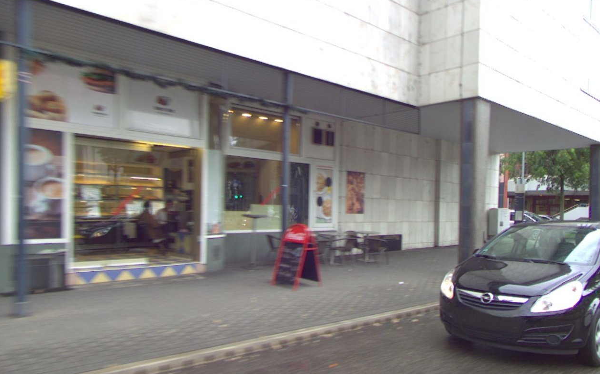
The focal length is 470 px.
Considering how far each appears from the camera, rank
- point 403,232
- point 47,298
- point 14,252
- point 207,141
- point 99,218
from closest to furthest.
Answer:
1. point 47,298
2. point 14,252
3. point 207,141
4. point 99,218
5. point 403,232

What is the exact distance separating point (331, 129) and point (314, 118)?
742 millimetres

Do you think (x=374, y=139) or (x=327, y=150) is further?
(x=374, y=139)

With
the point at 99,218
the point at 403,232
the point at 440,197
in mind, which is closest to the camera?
the point at 99,218

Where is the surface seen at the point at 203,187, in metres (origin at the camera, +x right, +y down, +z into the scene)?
(-2.09, 0.02, 10.23)

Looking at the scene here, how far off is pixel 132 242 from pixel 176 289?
4.93m

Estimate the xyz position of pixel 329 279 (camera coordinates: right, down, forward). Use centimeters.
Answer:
(58, 172, 914)

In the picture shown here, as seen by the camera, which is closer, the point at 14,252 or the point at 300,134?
the point at 14,252

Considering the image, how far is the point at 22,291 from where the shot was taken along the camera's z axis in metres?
6.89

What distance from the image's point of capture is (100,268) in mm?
7814

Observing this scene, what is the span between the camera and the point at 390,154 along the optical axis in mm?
15190

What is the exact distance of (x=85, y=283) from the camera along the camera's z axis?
24.7ft

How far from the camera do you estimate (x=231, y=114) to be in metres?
10.8

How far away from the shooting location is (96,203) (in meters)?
12.0

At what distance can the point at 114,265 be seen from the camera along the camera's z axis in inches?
322

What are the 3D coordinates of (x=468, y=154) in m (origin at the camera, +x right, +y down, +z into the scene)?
(3.73, -0.67, 10.83)

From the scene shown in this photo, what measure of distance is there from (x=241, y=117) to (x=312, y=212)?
3042mm

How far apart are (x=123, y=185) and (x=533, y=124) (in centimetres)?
1177

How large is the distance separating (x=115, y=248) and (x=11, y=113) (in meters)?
5.28

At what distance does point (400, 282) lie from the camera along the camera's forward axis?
9.33m

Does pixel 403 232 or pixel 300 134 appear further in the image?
pixel 403 232

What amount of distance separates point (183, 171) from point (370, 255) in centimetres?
561

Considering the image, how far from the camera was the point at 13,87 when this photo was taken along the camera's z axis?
6957 millimetres
